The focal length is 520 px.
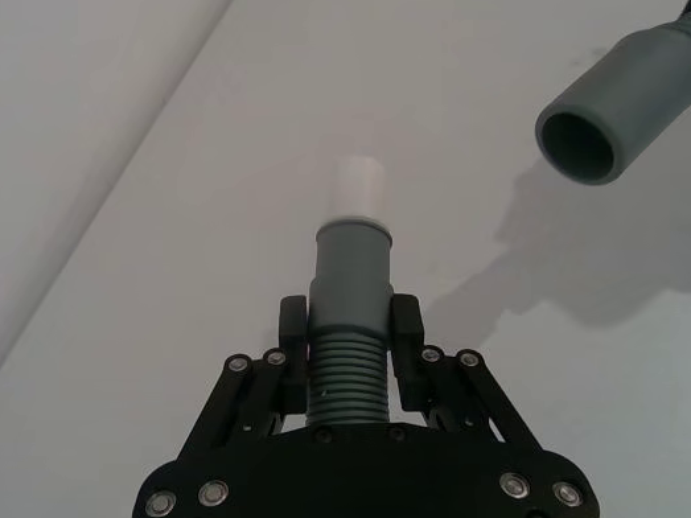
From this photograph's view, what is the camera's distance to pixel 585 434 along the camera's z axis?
19.9 cm

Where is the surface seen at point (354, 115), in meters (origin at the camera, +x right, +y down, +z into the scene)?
(0.006, -0.090, 0.326)

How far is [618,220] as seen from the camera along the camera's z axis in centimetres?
25.8

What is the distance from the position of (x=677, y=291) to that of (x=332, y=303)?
0.169 meters

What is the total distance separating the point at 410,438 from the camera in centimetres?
10.9

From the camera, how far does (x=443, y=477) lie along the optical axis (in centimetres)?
10.1

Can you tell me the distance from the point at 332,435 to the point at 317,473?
0.010 metres

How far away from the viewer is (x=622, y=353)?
0.216 meters

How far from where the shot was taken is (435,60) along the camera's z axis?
35.7 centimetres

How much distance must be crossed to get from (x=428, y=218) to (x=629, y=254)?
0.312 ft

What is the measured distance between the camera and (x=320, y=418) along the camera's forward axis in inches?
5.45

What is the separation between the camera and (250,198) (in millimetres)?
291

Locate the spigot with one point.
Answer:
(362, 184)

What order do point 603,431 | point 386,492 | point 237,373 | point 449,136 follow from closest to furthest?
point 386,492
point 237,373
point 603,431
point 449,136

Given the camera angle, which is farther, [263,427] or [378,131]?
[378,131]

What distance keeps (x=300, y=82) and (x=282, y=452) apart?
29.8 centimetres

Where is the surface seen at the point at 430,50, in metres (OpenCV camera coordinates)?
(0.059, -0.146, 0.365)

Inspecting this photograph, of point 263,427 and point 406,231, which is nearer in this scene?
point 263,427
